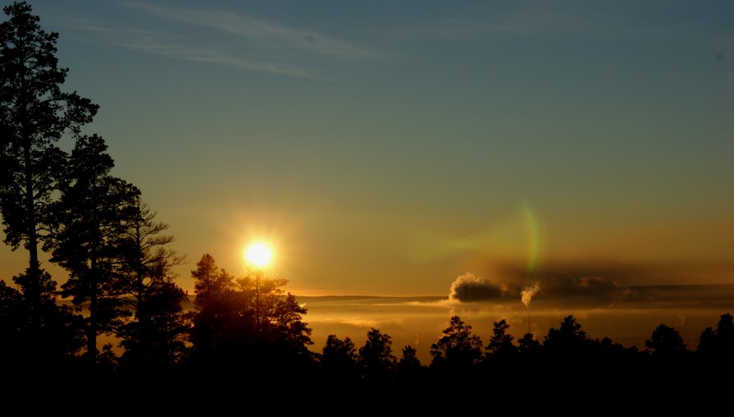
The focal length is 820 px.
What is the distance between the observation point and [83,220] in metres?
39.9

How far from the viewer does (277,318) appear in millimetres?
67375

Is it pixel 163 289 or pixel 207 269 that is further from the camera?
pixel 207 269

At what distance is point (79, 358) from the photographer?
39938 mm

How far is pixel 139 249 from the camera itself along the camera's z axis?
4547cm

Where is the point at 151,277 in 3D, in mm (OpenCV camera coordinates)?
(-12177, 3866, 46188)

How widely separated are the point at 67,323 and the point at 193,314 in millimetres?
20738

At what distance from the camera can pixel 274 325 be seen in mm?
67062

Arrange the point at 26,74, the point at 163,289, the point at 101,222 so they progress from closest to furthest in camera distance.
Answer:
the point at 26,74 < the point at 101,222 < the point at 163,289

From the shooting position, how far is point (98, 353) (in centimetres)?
4278

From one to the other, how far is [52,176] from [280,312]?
3464cm

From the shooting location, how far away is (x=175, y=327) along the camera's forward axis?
55688 millimetres

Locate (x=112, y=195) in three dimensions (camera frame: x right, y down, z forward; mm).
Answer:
(-13061, -653, 42031)

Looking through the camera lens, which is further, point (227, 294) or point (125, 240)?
point (227, 294)

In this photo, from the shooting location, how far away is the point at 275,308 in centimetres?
6756

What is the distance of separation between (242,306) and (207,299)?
3010 mm

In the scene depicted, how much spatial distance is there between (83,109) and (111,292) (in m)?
11.4

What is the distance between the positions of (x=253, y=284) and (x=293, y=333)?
5.22 metres

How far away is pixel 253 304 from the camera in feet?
220

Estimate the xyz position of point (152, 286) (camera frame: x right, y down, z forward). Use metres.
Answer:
(-12.25, 4.46, 46.62)

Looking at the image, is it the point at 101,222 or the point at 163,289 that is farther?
the point at 163,289

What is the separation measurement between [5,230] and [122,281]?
9864mm

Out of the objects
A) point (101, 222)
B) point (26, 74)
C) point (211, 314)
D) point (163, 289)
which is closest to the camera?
point (26, 74)
